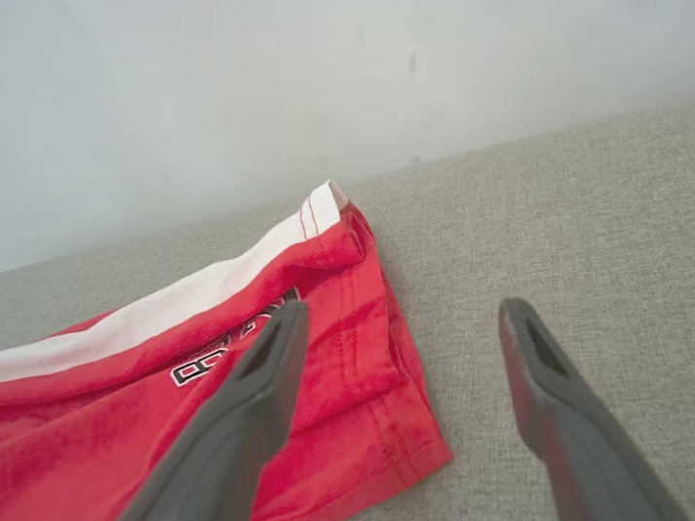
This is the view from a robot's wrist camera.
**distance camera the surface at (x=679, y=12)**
Depth: 30.2 centimeters.

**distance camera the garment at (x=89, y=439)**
Depth: 19.2 centimeters.

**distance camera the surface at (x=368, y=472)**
Depth: 13.6 centimeters.

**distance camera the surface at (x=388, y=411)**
Depth: 14.6 centimeters.

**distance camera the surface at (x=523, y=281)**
Depth: 17.2 centimeters.

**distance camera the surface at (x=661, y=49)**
Depth: 32.0 centimeters.

